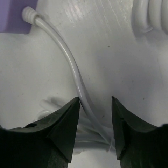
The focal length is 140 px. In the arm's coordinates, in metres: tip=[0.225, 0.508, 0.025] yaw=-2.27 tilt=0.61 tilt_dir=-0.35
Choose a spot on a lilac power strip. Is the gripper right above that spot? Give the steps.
Lilac power strip: at (1, 14)
Where the gripper would land: (97, 97)
Error right in the image ≈ -0.077 m
Error up in the image ≈ 0.084 m
Image right, in the arm's axes = (cos(yaw), sin(yaw)) = (cos(-2.27), sin(-2.27)) = (-0.644, -0.765)
Image up, in the arm's axes = (-sin(yaw), cos(yaw)) = (0.765, -0.644)
Move = error right × image right + error up × image up = -0.077 × (-0.644, -0.765) + 0.084 × (0.765, -0.644) = (0.114, 0.005) m
New position = tip + move = (0.225, 0.508) + (0.114, 0.005) = (0.339, 0.513) m
Length of the move = √(0.114² + 0.005²) = 0.114 m
Lined up (within 0.02 m)? 0.114 ≥ 0.02, so no
